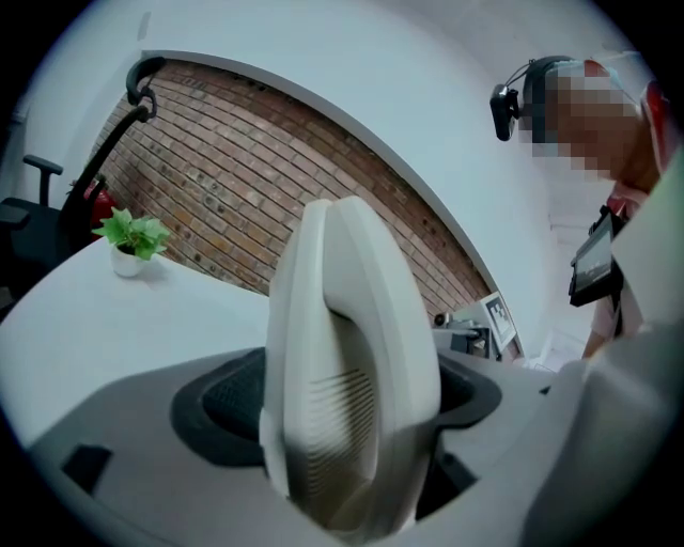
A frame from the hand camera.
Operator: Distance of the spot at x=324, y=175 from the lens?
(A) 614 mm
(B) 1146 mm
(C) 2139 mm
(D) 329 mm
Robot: (A)
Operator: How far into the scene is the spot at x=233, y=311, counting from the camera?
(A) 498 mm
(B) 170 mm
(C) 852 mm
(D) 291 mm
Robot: (D)
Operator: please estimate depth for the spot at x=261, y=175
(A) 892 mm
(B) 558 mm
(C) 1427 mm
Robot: (B)
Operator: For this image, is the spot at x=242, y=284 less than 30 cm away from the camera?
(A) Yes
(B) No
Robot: (B)
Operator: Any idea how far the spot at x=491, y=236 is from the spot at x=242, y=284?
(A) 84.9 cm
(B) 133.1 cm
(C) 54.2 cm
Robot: (B)
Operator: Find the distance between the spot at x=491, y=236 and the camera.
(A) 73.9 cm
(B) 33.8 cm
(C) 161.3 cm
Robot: (A)
